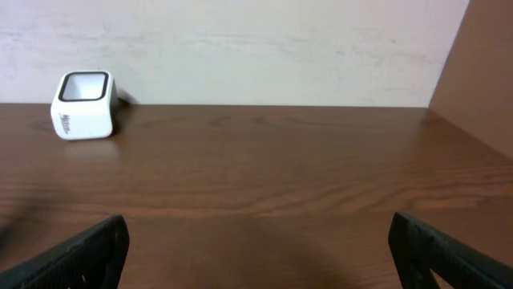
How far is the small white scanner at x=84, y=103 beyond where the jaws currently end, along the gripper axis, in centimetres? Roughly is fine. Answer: Around 34 centimetres
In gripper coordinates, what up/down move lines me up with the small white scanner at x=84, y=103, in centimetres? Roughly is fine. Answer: Down by 5 centimetres
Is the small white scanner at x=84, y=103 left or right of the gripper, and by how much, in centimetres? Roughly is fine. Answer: Left by 28 centimetres
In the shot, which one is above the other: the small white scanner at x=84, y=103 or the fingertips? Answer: The small white scanner at x=84, y=103
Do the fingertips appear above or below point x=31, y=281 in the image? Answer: Above
